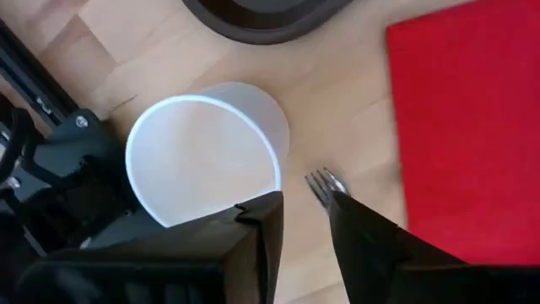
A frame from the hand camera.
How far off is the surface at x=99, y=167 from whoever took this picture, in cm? 23.1 centimeters
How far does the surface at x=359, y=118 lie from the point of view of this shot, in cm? 22.1 centimeters
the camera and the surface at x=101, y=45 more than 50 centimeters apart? no
